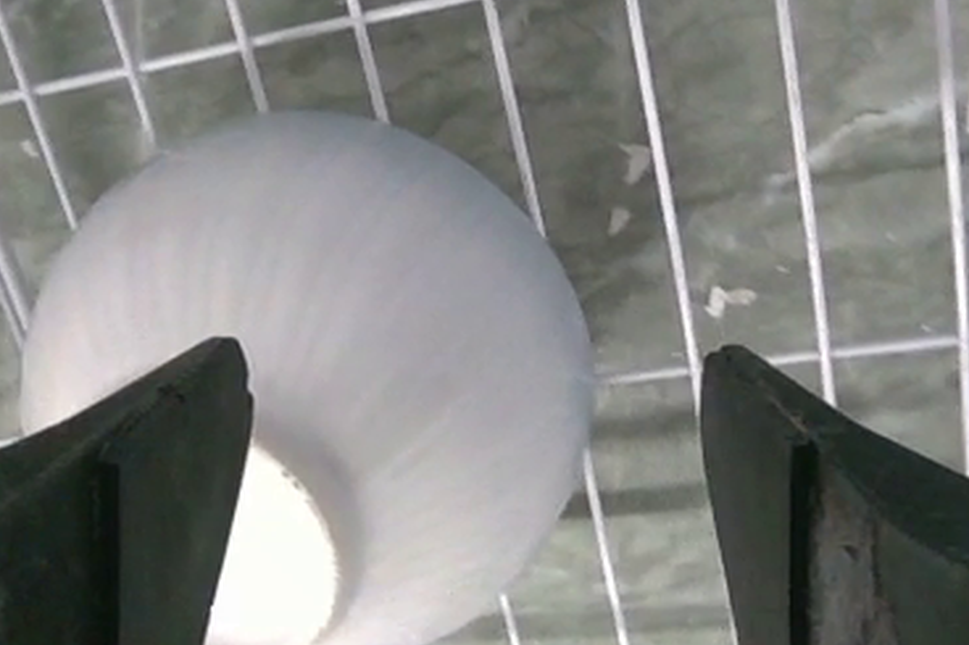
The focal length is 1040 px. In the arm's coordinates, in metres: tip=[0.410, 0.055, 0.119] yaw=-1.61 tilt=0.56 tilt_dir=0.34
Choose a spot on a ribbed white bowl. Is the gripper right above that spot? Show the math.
Ribbed white bowl: pixel (401, 311)
Going straight down, the gripper lands at: (602, 151)
Offset right in the image ≈ -0.021 m
Offset up in the image ≈ -0.005 m
Image right, in the arm's axes = (cos(yaw), sin(yaw)) = (cos(-1.61), sin(-1.61)) = (-0.039, -0.999)
Image up, in the arm's axes = (-sin(yaw), cos(yaw)) = (0.999, -0.039)
Move = offset right × image right + offset up × image up = -0.021 × (-0.039, -0.999) + (-0.005) × (0.999, -0.039) = (-0.004, 0.021) m
New position = tip + move = (0.410, 0.055) + (-0.004, 0.021) = (0.406, 0.076) m
Length of the move = √((-0.004)² + 0.021²) = 0.021 m
Lined up (within 0.02 m)? 0.021 ≥ 0.02, so no
